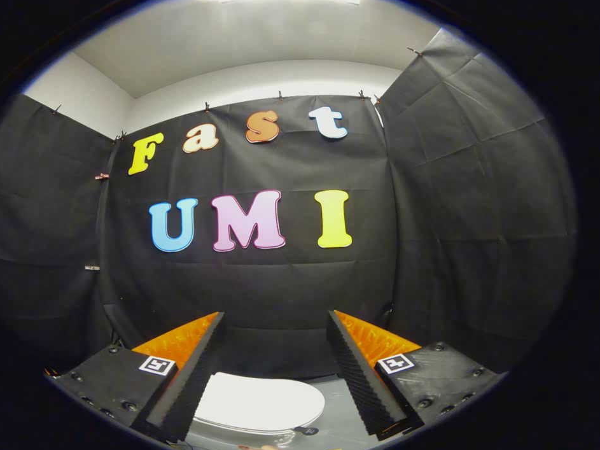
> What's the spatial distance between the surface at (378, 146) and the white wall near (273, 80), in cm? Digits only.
106.5
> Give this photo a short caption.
Colourful "Fast UMI" letters on black cloth
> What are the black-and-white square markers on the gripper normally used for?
They let a camera track the position of the gripper's jaws.
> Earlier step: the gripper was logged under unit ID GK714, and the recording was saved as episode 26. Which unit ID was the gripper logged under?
GK714
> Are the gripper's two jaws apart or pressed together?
Apart
